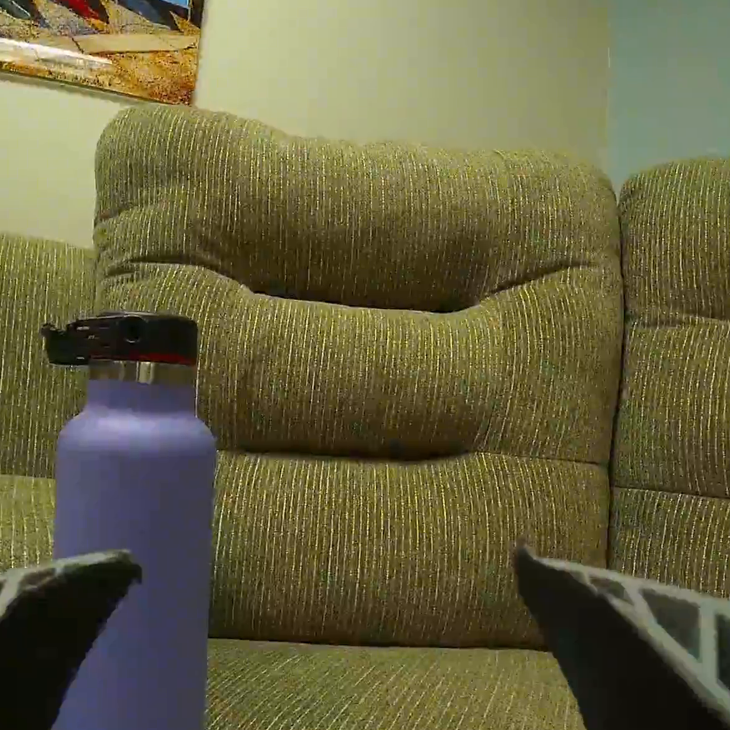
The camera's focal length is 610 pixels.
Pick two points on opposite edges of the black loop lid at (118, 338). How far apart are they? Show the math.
Physical size ≈ 7.3 cm
Edge pixels: (44, 339), (197, 338)
Size in pixels = √((197 - 44)² + (339 - 338)²) = 153 px
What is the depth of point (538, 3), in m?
1.50
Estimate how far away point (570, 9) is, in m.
1.55
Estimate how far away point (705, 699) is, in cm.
6.4
